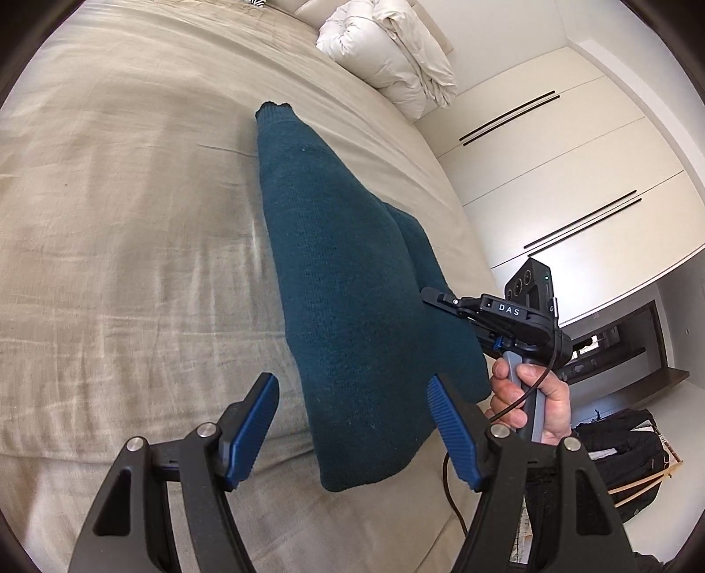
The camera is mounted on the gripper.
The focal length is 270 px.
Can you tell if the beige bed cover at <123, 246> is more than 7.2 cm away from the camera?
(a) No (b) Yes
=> b
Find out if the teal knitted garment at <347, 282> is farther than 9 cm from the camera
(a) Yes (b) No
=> a
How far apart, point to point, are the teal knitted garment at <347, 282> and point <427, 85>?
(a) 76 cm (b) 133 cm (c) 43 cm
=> b
